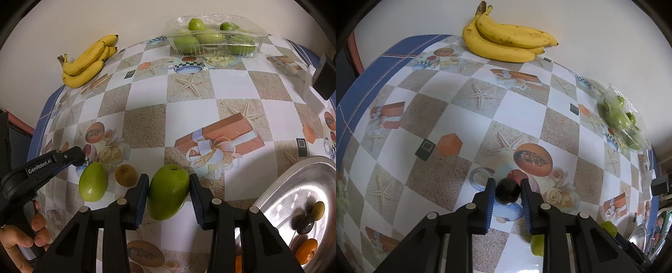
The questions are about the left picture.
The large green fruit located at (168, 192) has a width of 1.3 inches.
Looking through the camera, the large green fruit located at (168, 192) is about 3.9 inches away.
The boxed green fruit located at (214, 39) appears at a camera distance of 5.7 inches.
